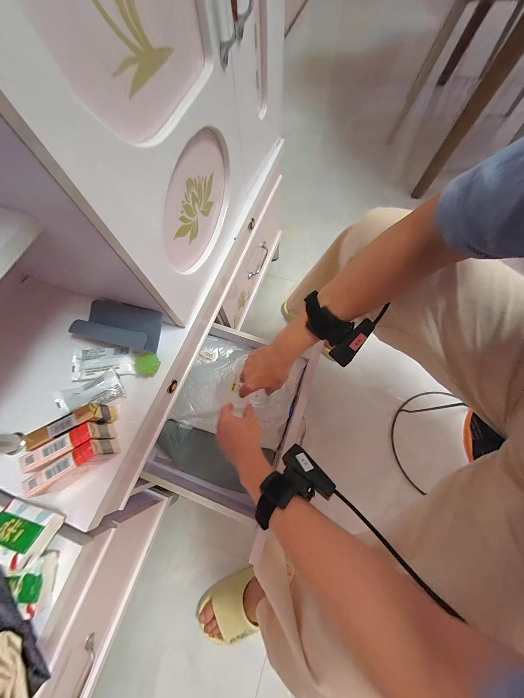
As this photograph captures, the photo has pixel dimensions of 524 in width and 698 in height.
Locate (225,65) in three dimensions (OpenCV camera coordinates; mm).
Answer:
(-45, -354, 306)

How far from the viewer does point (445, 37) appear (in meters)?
1.000

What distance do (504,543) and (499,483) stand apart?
0.081m

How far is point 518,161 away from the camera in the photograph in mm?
184

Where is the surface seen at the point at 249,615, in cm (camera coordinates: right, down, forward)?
(-2.6, 55.0, 50.5)

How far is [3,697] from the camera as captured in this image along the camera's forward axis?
0.754ft

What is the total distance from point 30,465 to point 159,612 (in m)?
0.599

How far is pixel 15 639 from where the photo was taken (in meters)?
0.252

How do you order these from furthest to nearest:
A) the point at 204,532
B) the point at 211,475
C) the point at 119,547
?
the point at 119,547 > the point at 204,532 > the point at 211,475

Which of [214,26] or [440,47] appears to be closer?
[214,26]

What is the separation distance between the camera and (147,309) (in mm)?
382

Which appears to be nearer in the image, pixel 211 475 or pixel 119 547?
pixel 211 475

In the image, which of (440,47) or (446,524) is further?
(440,47)

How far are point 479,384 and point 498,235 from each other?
24.5cm

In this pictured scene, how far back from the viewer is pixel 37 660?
0.863ft

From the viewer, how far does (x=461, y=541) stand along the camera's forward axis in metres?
0.285

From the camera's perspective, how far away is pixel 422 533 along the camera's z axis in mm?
306

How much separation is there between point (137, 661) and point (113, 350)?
0.749 metres

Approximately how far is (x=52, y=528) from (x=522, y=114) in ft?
7.347

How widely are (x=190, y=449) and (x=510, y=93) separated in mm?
2012

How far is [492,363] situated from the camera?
0.341m

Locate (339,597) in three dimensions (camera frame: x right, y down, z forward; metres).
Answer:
(0.063, 0.202, 0.199)

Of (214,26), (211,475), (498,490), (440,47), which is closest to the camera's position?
(214,26)
